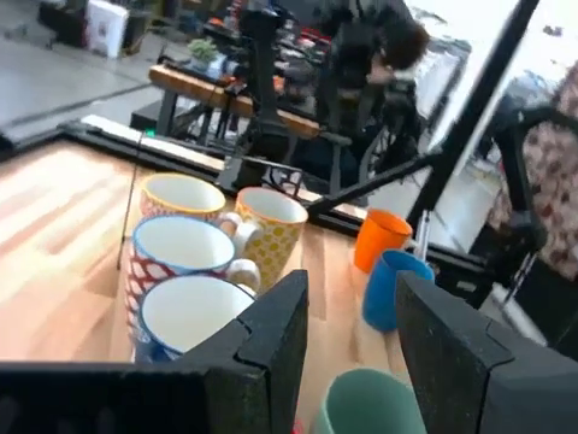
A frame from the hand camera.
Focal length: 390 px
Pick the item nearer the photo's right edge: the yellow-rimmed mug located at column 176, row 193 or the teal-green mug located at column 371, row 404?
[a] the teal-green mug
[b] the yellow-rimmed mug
a
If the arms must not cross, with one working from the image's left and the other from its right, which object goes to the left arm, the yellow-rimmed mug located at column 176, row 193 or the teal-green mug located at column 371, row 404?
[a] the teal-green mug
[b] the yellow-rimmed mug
b
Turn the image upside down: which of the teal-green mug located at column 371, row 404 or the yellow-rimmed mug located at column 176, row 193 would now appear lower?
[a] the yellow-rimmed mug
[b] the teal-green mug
a
